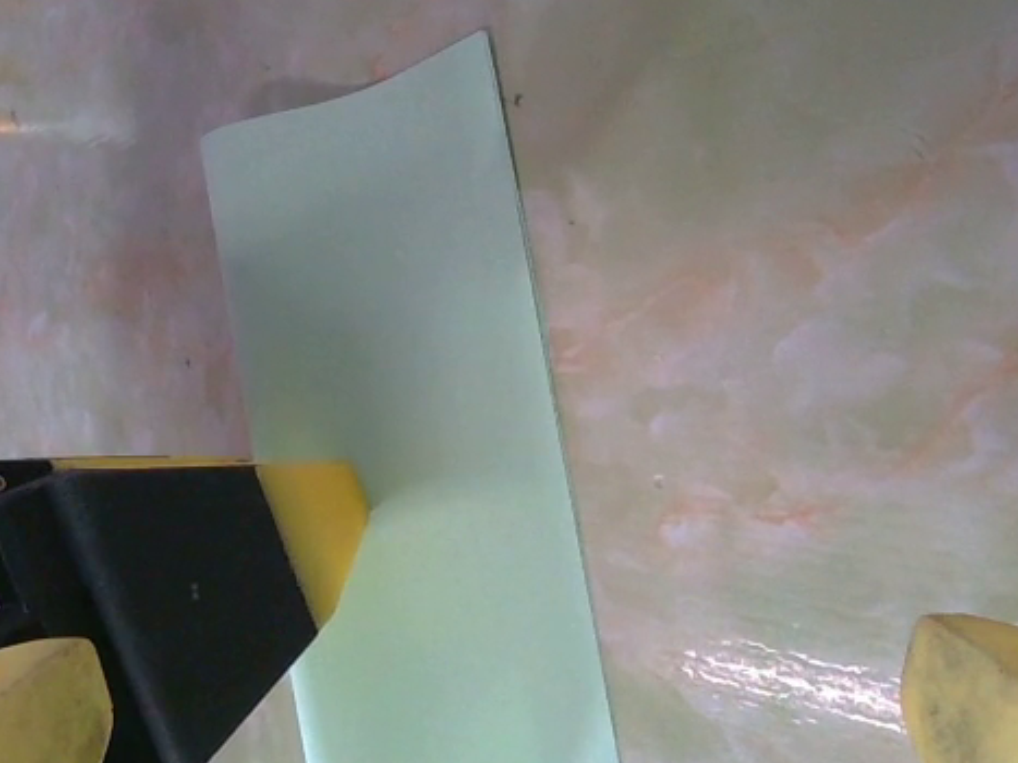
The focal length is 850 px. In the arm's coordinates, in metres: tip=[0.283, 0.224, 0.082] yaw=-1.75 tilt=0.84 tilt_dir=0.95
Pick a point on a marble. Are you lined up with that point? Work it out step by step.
Marble: at (720, 421)
Going straight down, the gripper lands at: (791, 515)
Offset right in the picture ~ -0.013 m
Offset up in the picture ~ 0.014 m
Picture right, in the arm's axes = (cos(yaw), sin(yaw)) = (cos(-1.75), sin(-1.75)) = (-0.178, -0.984)
Picture up, in the arm's axes = (-sin(yaw), cos(yaw)) = (0.984, -0.178)
Move = offset right * picture right + offset up * picture up = -0.013 * (-0.178, -0.984) + 0.014 * (0.984, -0.178) = (0.016, 0.010) m
Goal = tip + move = (0.283, 0.224) + (0.016, 0.010) = (0.299, 0.234) m
Distance to move = sqrt(0.016**2 + 0.010**2) = 0.019 m
Lined up (within 0.02 m)? 0.019 < 0.02, so yes
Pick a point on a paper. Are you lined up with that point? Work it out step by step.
Paper: at (415, 356)
Going straight down, the gripper lands at: (791, 515)
Offset right in the picture ~ -0.092 m
Offset up in the picture ~ 0.020 m
Picture right, in the arm's axes = (cos(yaw), sin(yaw)) = (cos(-1.75), sin(-1.75)) = (-0.178, -0.984)
Picture up, in the arm's axes = (-sin(yaw), cos(yaw)) = (0.984, -0.178)
Move = offset right * picture right + offset up * picture up = -0.092 * (-0.178, -0.984) + 0.020 * (0.984, -0.178) = (0.036, 0.087) m
Goal = tip + move = (0.283, 0.224) + (0.036, 0.087) = (0.319, 0.311) m
Distance to move = sqrt(0.036**2 + 0.087**2) = 0.094 m
Lined up (within 0.02 m)? 0.094 >= 0.02, so no
